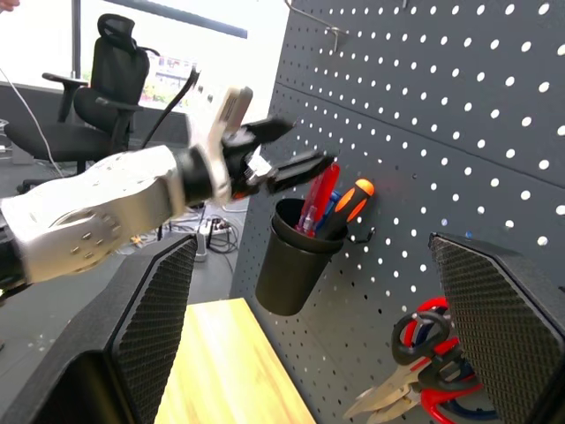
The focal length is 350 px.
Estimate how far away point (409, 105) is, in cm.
33.5
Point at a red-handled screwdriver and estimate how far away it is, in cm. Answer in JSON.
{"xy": [351, 203], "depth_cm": 36.4}
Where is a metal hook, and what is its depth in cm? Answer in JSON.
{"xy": [332, 28], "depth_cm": 43.6}
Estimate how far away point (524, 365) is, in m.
0.068
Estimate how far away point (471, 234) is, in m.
0.274
